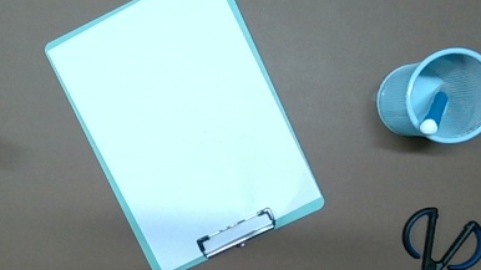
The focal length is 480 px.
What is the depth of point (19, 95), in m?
0.567
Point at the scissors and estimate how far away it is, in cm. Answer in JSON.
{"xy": [431, 266], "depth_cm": 57.0}
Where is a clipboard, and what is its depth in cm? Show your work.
Location: (165, 80)
Edge pixels: (128, 2), (245, 240)
Apparent size = √((245 - 128)² + (240 - 2)²) = 265 px
True size ≈ 30.6 cm
Depth = focal length · true size / apparent size = 480 · 30.6 / 265 = 55.4 cm
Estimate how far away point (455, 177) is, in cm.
56.0
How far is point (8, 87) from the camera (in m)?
0.566
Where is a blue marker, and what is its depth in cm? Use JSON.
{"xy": [428, 127], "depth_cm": 44.2}
